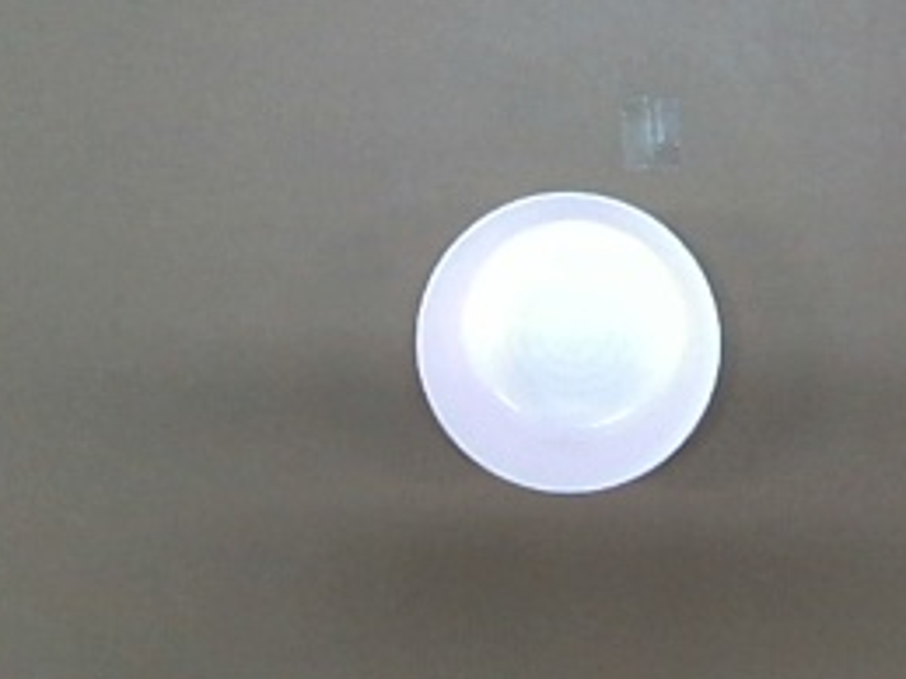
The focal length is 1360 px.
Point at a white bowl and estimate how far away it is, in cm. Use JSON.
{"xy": [568, 320], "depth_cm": 57.8}
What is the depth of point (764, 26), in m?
0.572
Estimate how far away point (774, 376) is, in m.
0.581
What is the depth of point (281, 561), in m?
0.585
